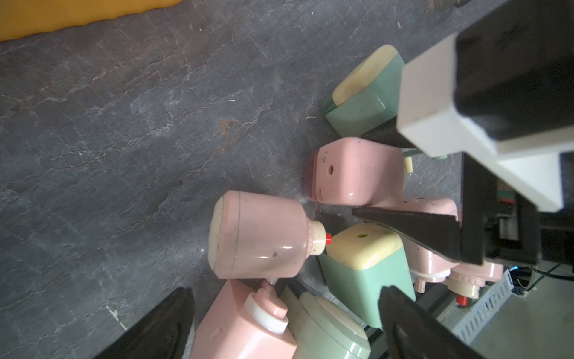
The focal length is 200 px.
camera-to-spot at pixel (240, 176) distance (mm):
209
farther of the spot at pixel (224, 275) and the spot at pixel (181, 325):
spot at pixel (224, 275)
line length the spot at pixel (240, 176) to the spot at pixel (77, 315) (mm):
168
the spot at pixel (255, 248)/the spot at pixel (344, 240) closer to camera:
spot at pixel (255, 248)
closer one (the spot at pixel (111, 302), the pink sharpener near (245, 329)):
pink sharpener near (245, 329)
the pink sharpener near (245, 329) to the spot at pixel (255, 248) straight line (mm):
52
